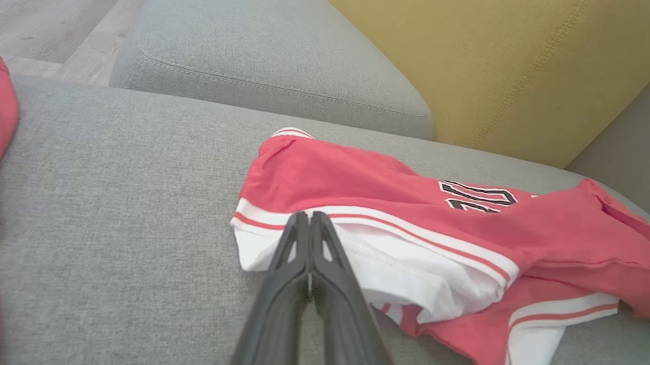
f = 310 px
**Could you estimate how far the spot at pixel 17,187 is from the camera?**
14.9 centimeters.

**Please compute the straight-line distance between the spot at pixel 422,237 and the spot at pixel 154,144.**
18.5 centimeters.

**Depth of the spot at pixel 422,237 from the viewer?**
15.8 centimeters.

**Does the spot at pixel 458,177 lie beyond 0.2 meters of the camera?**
Yes.

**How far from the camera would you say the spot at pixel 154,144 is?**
21.3 centimeters.

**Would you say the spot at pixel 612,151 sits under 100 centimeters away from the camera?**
Yes.

